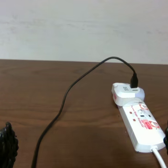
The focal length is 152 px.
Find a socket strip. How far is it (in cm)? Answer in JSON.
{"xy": [139, 120], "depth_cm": 30.4}
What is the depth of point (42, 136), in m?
0.291
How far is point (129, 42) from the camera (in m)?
0.591
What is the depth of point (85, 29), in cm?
55.5
